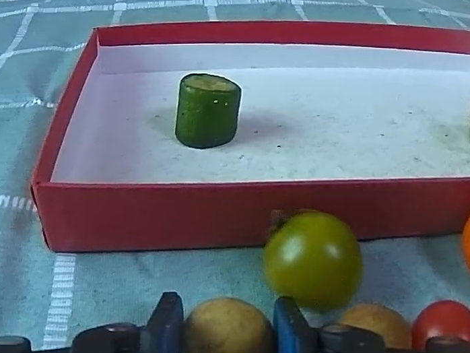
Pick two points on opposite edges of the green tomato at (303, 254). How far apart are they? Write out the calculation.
Actual size ≈ 3.4 cm
Edge pixels: (270, 238), (360, 282)
Size in the image = √((360 − 270)² + (282 − 238)²) = 100 px
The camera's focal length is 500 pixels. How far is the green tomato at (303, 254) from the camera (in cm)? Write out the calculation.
Depth = focal length × actual size ÷ size in the image = 500 × 3.4 ÷ 100 = 17.0 cm
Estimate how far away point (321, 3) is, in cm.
49.7
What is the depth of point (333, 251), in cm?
15.9
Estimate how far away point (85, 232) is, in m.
0.187
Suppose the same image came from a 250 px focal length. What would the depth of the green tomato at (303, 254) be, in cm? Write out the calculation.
Depth = focal length × actual size ÷ size in the image = 250 × 3.4 ÷ 100 = 8.5 cm
